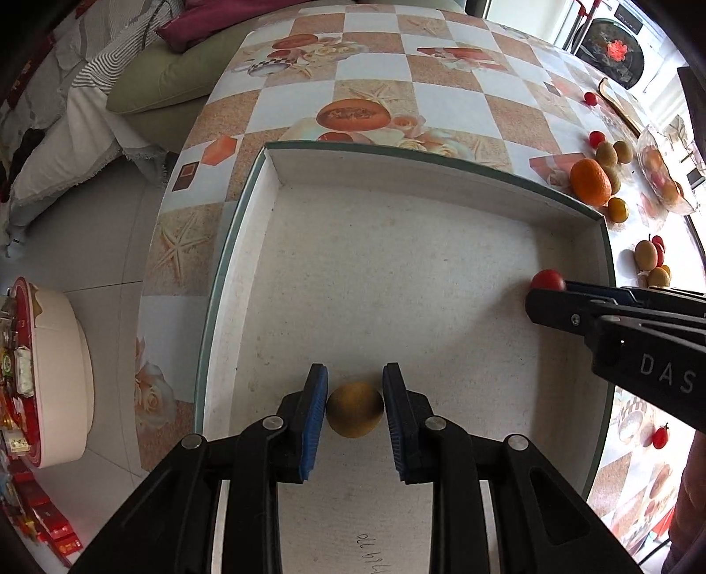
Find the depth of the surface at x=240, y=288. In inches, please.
5.0 in

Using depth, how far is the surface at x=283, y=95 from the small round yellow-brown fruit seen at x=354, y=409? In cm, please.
23.3 cm

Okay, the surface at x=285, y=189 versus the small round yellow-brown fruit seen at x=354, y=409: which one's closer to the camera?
The small round yellow-brown fruit seen at x=354, y=409

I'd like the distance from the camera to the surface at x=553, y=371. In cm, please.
12.5 cm

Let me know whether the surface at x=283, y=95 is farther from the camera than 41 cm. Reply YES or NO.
NO

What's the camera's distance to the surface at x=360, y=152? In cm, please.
12.3 cm

